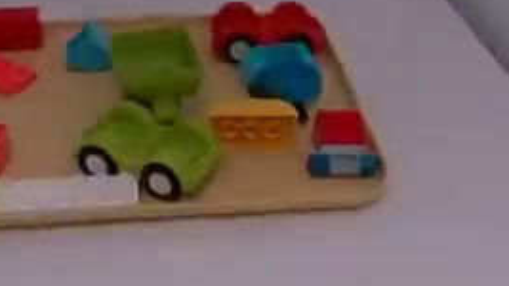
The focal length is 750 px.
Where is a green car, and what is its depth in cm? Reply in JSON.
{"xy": [176, 157], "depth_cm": 49.8}
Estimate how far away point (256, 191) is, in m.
0.512
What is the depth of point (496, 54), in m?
0.699
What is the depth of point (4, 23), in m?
0.638
